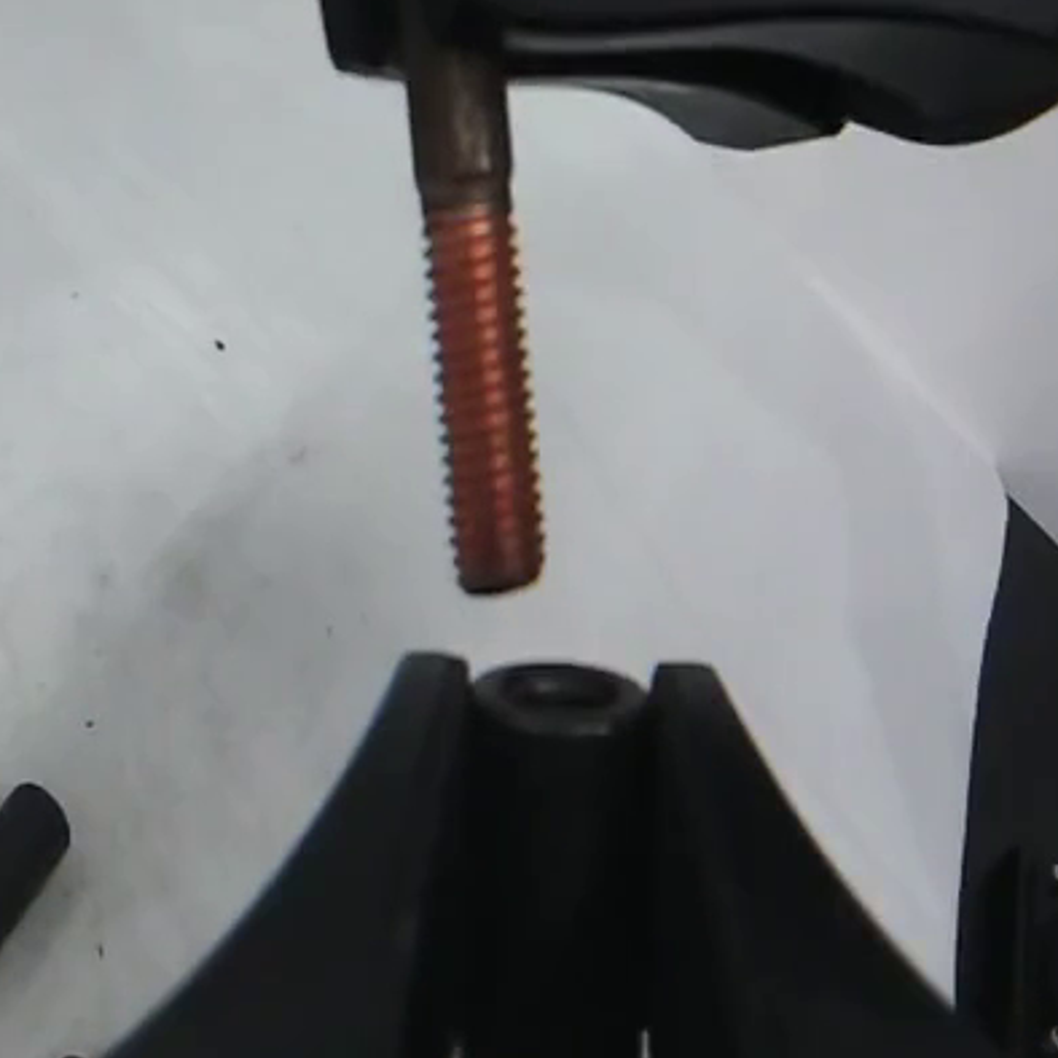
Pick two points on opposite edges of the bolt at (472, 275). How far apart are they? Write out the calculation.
True size: about 4.3 cm
Opposite edges: (453, 51), (499, 592)
Size in pixels = sqrt((499 - 453)^2 + (592 - 51)^2) = 543 px
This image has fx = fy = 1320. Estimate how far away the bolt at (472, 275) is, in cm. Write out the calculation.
Depth = focal length * true size / size in pixels = 1320 * 4.3 / 543 = 10.5 cm
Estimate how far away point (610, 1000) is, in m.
0.102
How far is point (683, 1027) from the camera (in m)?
0.094
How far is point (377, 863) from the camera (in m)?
0.086
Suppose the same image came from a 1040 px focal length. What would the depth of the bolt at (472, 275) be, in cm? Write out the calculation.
Depth = focal length * true size / size in pixels = 1040 * 4.3 / 543 = 8.2 cm
